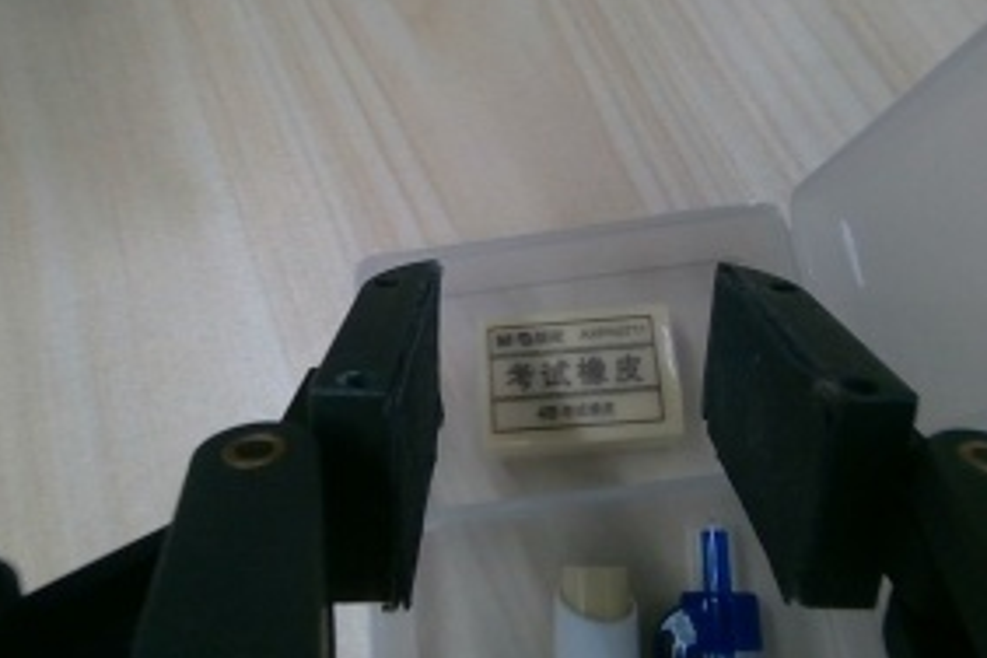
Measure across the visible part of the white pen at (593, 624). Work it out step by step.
Physical size ≈ 1.2 cm
Opposite edges: (554, 624), (638, 624)
Size in pixels = 638 - 554 = 84 px
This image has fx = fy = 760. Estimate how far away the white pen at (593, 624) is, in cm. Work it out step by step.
Distance = focal length · physical size / size in pixels = 760 · 1.2 / 84 = 10.9 cm
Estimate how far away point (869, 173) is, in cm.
13.4
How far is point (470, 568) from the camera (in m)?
0.128
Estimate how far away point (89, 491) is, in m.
0.139
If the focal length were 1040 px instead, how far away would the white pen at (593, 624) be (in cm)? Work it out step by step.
Distance = focal length · physical size / size in pixels = 1040 · 1.2 / 84 = 14.9 cm
